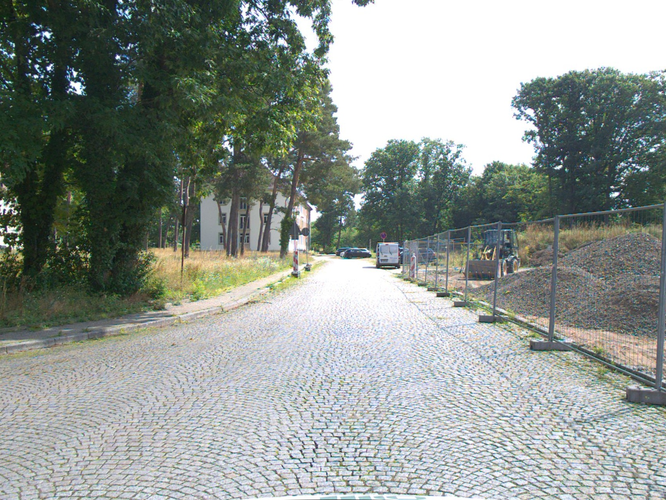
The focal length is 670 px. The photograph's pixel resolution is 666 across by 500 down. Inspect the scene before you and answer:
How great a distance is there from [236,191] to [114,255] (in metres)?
46.6

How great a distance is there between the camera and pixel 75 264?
17713 mm

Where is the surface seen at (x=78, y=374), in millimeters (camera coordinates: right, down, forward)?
(-3100, 1443, 8225)

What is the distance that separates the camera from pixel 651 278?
52.4ft

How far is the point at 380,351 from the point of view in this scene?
9.78 meters

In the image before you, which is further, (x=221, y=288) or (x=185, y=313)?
(x=221, y=288)

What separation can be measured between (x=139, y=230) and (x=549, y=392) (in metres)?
13.0

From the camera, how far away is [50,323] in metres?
13.3

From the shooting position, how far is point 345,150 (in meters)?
68.2

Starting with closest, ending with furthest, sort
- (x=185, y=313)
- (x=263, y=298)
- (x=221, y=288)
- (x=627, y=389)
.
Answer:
(x=627, y=389) < (x=185, y=313) < (x=263, y=298) < (x=221, y=288)

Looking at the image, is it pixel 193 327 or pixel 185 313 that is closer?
pixel 193 327

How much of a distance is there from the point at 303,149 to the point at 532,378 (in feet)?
196

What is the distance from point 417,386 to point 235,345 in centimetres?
409

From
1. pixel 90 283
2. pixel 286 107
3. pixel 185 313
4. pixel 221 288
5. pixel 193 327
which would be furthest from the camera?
pixel 221 288

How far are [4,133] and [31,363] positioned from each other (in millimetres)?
5658

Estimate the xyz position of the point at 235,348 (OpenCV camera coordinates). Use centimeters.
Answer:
(-149, 143, 1031)

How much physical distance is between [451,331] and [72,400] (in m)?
7.21

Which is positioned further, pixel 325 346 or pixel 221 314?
pixel 221 314

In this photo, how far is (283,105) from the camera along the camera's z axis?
17979 mm

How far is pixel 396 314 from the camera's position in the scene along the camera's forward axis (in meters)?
14.8

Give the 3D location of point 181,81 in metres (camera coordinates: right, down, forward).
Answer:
(-3.11, -3.28, 13.76)

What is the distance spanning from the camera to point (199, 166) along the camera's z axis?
20.3m

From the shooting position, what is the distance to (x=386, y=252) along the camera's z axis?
53.5m
